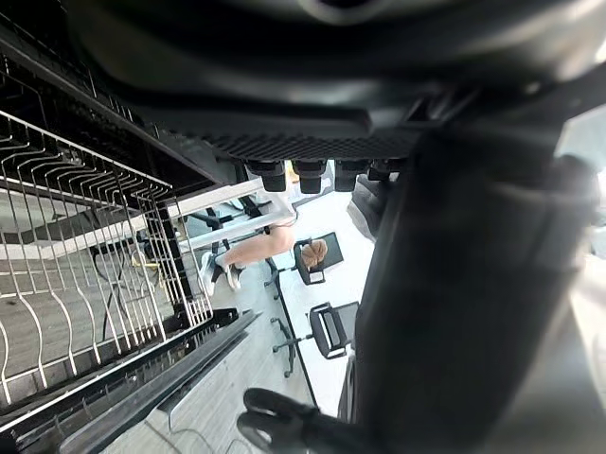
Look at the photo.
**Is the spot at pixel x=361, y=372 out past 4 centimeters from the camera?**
yes

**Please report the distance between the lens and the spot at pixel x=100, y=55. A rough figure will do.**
4 centimeters

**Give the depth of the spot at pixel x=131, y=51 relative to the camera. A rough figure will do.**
4 centimeters

